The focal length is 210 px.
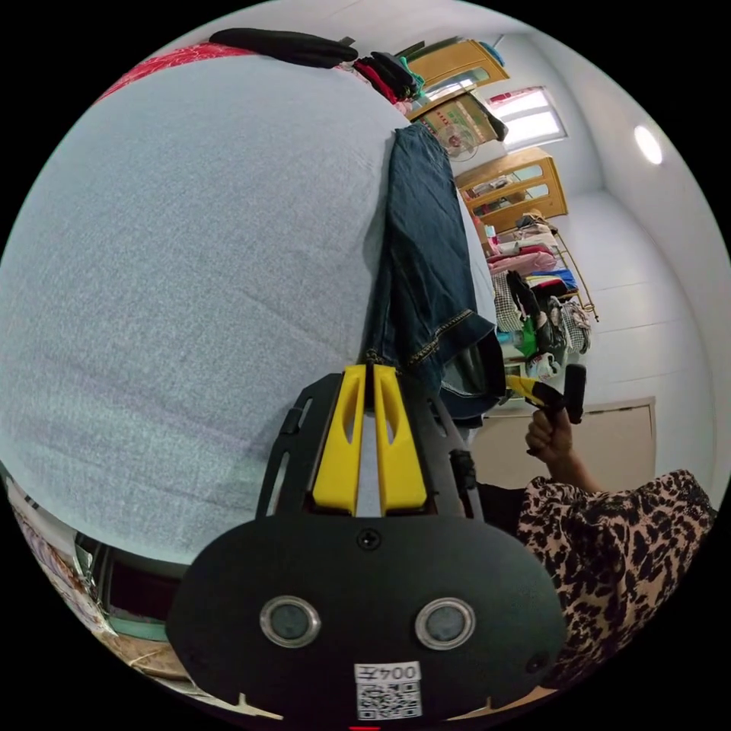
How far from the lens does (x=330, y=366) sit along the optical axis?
0.212 meters

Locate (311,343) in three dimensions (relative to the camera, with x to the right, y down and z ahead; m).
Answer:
(-0.054, -0.029, 0.199)

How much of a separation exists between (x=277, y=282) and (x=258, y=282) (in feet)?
0.061

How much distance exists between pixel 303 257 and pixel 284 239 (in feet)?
0.092

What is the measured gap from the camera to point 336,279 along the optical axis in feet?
0.743

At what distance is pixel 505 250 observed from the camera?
2421 mm

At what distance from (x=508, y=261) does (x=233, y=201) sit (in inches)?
132.53

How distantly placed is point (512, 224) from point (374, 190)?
15.634ft

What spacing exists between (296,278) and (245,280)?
0.170ft

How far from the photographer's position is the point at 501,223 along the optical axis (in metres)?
3.154

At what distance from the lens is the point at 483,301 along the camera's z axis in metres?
0.703

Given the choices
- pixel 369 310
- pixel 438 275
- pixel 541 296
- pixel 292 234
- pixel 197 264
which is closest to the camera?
pixel 197 264

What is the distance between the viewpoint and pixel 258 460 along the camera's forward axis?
5.95 inches

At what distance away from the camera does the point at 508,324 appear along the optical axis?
197.7cm

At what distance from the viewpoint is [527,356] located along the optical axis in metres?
2.159

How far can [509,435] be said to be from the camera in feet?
7.636

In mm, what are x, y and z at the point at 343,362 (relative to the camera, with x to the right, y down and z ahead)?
(-26, -12, 224)

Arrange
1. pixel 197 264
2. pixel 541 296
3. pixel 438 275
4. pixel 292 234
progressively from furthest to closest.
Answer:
pixel 541 296, pixel 438 275, pixel 292 234, pixel 197 264

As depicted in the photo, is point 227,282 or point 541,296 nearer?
point 227,282

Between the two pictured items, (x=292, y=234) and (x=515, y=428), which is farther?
(x=515, y=428)

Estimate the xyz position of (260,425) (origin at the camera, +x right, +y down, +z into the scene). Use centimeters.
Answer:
(-8.6, 4.2, 15.7)

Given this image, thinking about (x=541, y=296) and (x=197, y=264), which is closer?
(x=197, y=264)

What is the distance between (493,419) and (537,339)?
116.8cm
